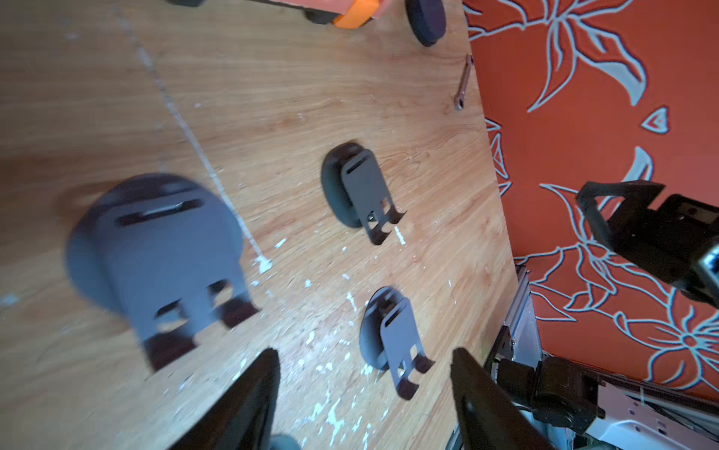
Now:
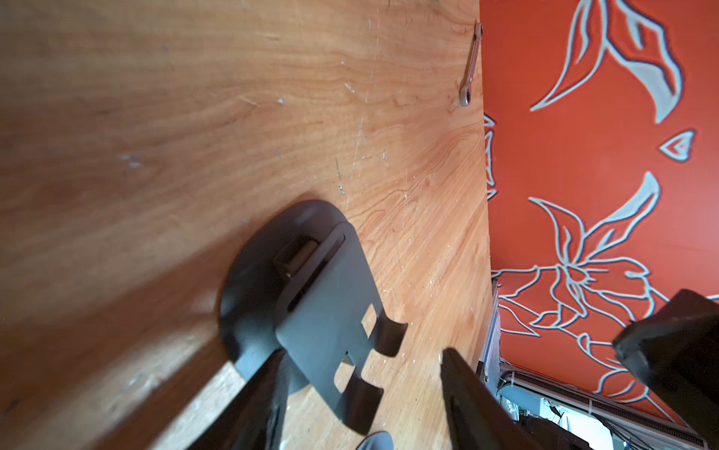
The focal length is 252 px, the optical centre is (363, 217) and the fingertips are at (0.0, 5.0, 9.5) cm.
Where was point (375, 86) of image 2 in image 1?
[385, 96]
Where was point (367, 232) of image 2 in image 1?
[384, 169]
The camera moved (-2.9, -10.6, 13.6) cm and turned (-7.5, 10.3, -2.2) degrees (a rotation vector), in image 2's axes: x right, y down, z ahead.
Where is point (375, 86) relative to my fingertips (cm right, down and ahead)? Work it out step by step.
Same point in image 1: (385, 96)
Lens distortion: small, but non-square pixels can throw off triangulation
Depth by eye ~ 16.7 cm
Right of the camera ~ 0.8 cm
Down from the camera ~ -8.1 cm
From the fingertips = (right, down, depth) - fingertips = (0.8, -8.1, 16.7) - (0.0, 5.0, 9.5) = (0.8, -13.1, 7.2) cm
Between the fingers? no
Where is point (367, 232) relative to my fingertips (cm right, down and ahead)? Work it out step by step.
Same point in image 1: (384, 169)
Lens distortion: small
With the camera's turn undone = (384, 169) rotated by (7.5, -10.3, 2.2) degrees = (341, 134)
Parallax in y = 134 - 232 = -98 px
Pixels from centre = 134 - 217 = -83 px
Depth = (focal length * move down - pixels from centre * move ahead) / parallax = (252 * (-10.6) - (-83) * 13.6) / (-98) = (-2671.2 - (-1128.8)) / (-98) = -1542.4 / (-98) = 15.7 cm
Right of the camera = (x - centre x) * depth / focal length = (367 - 363) * 15.7 / 252 = 0.2 cm
Down from the camera = (y - centre y) * depth / focal length = (232 - 217) * 15.7 / 252 = 0.9 cm
From the fingertips = (right, down, depth) - fingertips = (0.2, 0.9, 15.7) - (0.0, 5.0, 9.5) = (0.2, -4.1, 6.2) cm
Between the fingers? no
